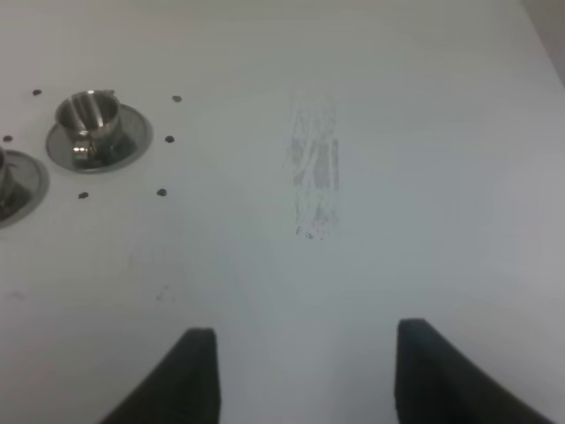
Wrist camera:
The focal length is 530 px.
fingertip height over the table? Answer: About 22.1 centimeters
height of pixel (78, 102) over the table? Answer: About 3.5 centimeters
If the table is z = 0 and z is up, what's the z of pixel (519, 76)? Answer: About 0.0 centimeters
